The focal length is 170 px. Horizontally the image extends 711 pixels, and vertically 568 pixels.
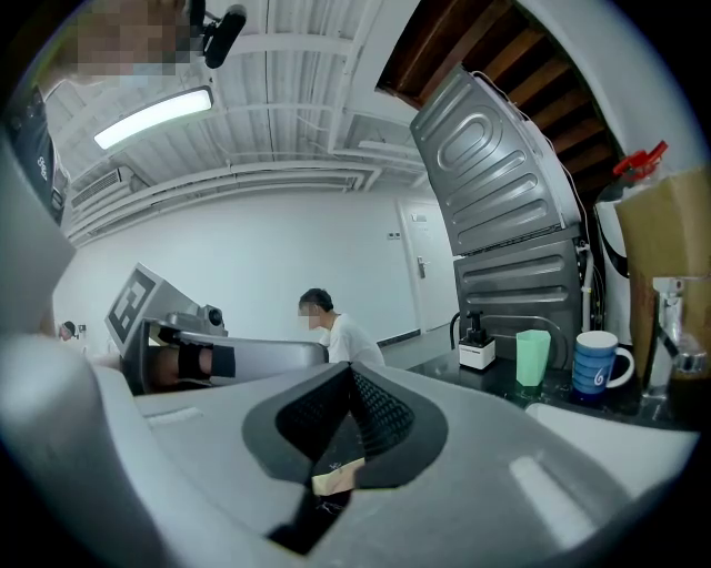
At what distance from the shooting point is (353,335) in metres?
0.995

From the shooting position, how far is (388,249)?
2.256 meters

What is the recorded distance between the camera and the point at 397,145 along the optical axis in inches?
60.96

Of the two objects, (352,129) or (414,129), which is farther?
(352,129)

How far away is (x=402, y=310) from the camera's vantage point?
86.65 inches

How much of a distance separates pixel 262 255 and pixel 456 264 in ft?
6.260

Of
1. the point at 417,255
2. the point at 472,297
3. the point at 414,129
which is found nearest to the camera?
the point at 472,297

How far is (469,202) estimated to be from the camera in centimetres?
57.4

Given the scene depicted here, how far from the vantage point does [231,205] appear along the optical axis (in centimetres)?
175.7

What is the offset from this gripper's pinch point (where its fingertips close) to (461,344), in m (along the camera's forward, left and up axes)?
(0.240, -0.262, -0.101)

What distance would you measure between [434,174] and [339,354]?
107.0 cm

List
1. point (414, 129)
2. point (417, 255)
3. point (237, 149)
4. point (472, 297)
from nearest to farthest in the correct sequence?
point (472, 297) → point (414, 129) → point (237, 149) → point (417, 255)

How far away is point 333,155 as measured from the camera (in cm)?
175.5

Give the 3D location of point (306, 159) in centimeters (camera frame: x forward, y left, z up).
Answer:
(180.7, 60.3, 151.8)

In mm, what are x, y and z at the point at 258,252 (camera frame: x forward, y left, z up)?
(1806, 1123, 323)

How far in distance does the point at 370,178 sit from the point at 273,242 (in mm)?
1480

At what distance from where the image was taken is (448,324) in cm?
239.2

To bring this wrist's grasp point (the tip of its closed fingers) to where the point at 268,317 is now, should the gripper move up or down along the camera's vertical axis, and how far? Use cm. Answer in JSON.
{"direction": "down", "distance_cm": 37.8}

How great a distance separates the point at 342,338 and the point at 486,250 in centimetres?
83.2

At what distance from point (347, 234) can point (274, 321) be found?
1369 mm

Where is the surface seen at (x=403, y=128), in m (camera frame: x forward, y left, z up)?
(1.537, -0.584, 1.788)

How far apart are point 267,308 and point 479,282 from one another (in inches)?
75.93

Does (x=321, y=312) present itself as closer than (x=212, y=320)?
No

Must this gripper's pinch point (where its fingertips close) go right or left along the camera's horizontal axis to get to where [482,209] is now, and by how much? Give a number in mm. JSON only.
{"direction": "right", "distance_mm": 500}

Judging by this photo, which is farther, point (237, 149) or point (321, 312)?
point (237, 149)

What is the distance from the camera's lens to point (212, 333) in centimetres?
13.1

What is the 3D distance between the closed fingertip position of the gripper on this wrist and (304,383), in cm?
3.6
